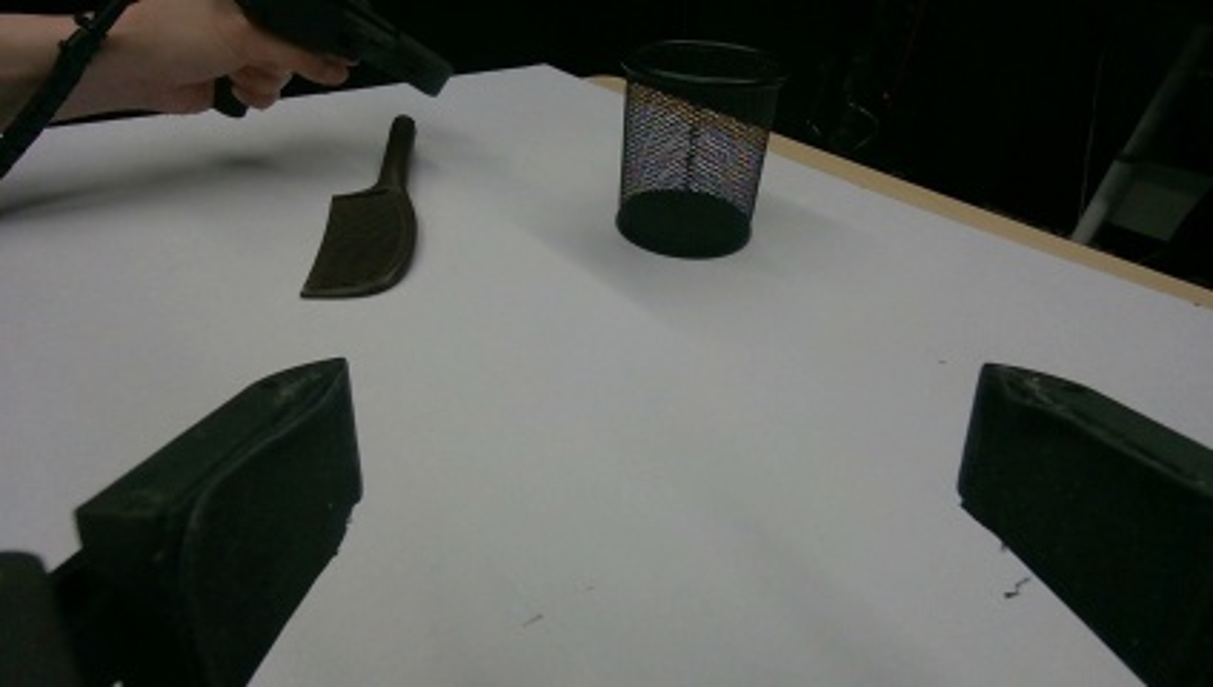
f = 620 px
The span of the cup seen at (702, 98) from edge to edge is 7 centimetres.
